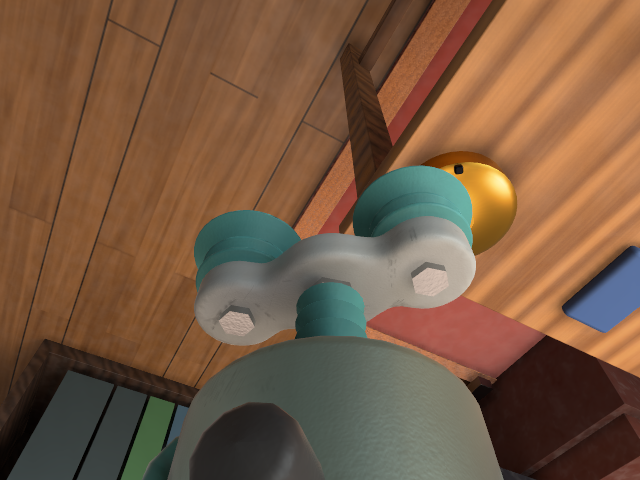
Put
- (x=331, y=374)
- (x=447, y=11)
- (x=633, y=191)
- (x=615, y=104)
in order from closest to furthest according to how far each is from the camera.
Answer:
(x=331, y=374) → (x=615, y=104) → (x=633, y=191) → (x=447, y=11)

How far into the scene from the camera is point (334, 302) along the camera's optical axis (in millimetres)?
101

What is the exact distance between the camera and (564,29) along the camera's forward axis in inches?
15.56

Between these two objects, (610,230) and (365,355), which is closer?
(365,355)

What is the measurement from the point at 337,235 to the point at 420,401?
56mm

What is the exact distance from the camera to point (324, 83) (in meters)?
1.191

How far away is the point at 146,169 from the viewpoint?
1331mm

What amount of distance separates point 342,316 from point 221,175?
1.289 m

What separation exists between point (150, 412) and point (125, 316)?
1.251 ft

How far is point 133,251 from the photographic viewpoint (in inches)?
58.87

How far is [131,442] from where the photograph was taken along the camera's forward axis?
170.7 centimetres

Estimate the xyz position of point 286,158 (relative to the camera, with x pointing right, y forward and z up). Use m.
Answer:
(-0.094, 1.310, 0.229)

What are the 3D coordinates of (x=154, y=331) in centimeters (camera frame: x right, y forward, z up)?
(-60.3, 170.0, -33.3)

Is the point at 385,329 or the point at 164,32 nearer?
the point at 164,32

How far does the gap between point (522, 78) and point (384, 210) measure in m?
0.369

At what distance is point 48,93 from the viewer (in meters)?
1.208

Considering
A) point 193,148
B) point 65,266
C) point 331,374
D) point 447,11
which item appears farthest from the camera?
point 65,266

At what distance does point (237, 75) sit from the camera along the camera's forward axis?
118.1 cm

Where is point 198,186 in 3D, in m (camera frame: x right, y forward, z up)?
(-0.354, 1.361, 0.156)

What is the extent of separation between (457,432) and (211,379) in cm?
3.7

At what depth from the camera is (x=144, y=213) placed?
1414 mm

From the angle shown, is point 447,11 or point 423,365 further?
point 447,11

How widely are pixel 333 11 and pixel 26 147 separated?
2.993 feet
